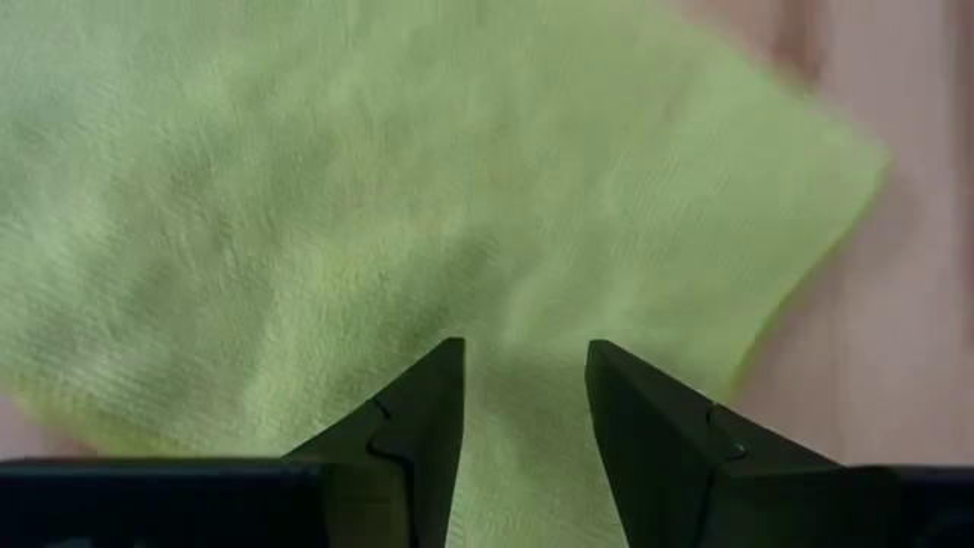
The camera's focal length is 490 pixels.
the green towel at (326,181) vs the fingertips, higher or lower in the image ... Higher.
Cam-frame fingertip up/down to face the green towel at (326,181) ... Up.
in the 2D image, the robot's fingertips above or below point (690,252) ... Below.
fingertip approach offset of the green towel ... 2.7 cm.
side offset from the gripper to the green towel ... 5.1 cm left.
